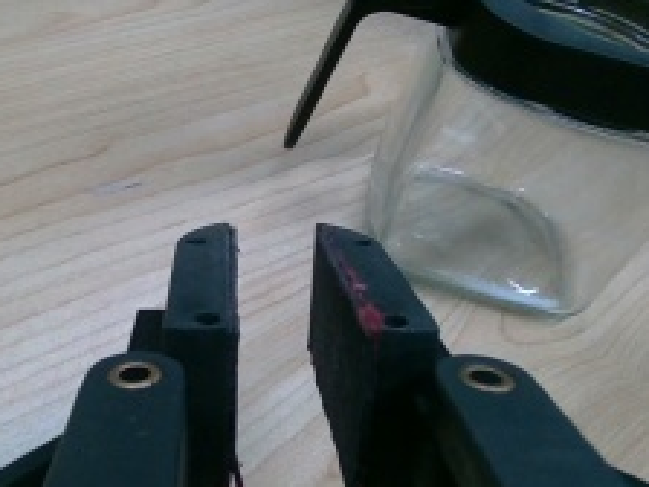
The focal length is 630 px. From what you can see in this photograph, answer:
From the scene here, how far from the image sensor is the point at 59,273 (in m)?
0.162

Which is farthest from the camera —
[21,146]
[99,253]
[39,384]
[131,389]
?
[21,146]

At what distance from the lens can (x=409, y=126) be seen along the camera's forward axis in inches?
7.24

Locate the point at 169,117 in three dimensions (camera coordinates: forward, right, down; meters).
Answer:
(0.230, -0.058, -0.047)

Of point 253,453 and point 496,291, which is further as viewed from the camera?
point 496,291

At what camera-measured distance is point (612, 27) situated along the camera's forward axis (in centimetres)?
19.4

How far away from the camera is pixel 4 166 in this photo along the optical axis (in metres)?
0.186

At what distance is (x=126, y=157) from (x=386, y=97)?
0.421 ft

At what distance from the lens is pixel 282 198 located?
0.701 feet

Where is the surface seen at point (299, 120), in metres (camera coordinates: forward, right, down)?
(0.195, -0.008, -0.038)

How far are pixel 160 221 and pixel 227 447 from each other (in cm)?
12.2

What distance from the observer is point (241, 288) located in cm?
17.9

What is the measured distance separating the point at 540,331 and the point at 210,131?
0.129 m

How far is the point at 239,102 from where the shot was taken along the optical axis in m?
0.251

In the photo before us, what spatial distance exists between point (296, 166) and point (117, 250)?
80mm

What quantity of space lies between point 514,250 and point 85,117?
0.486 ft

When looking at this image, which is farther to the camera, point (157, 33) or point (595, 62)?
point (157, 33)

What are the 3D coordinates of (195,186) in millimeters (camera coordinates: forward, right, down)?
(205, -43, -19)

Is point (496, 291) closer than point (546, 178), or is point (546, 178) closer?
point (546, 178)

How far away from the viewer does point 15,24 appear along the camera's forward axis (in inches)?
9.80

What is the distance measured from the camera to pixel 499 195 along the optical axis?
0.584 feet

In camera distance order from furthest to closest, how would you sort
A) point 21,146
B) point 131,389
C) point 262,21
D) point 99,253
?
point 262,21, point 21,146, point 99,253, point 131,389
